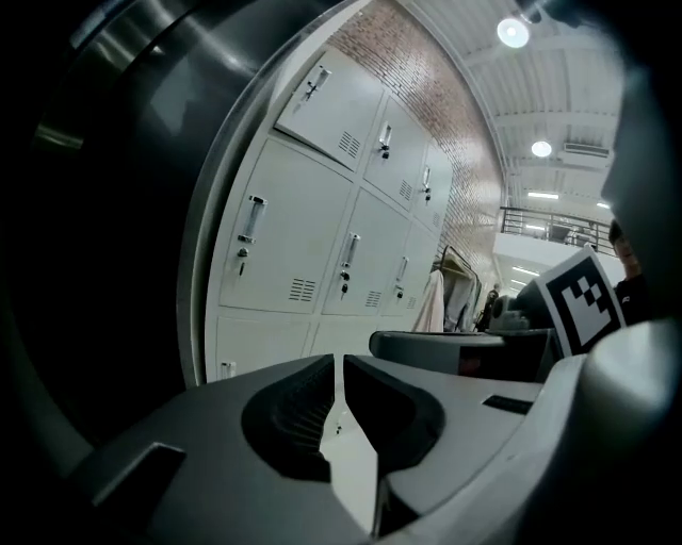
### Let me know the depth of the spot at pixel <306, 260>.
~43.0 centimeters

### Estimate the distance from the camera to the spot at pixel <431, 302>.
~126.3 centimeters

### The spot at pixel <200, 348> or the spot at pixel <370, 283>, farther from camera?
the spot at pixel <370, 283>

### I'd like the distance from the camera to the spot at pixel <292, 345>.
~46.7 centimeters

